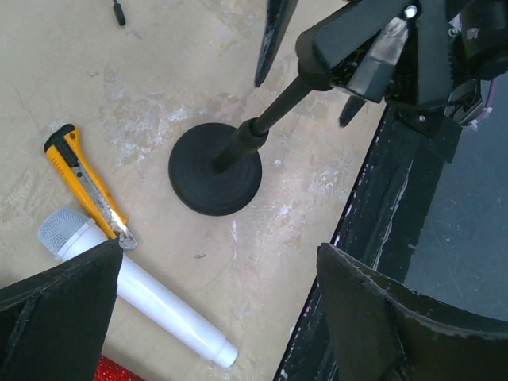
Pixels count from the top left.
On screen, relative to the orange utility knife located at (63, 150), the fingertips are lower.
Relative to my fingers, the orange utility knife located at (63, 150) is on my left.
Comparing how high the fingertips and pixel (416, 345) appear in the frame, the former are higher.
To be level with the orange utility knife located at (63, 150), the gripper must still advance 182 mm.
